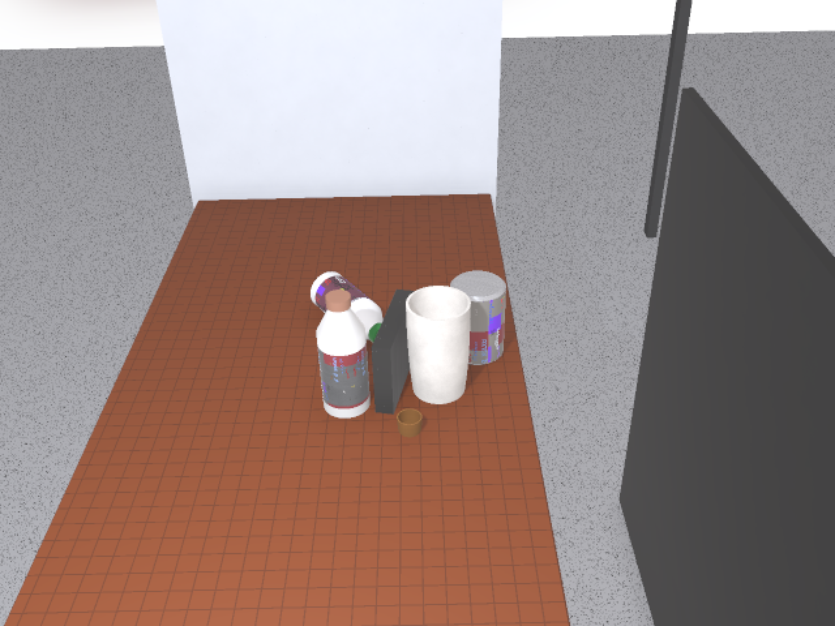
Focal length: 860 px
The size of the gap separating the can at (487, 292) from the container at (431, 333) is 2.0 centimetres.
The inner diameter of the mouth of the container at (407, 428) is 2.8 centimetres.
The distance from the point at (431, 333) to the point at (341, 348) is 10.9 centimetres.
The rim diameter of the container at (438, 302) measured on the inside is 7.3 centimetres.
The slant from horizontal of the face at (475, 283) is 0 deg.
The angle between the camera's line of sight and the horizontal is 34 deg.
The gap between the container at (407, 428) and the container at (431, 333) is 3.9 centimetres.
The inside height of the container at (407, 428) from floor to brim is 1.8 centimetres.
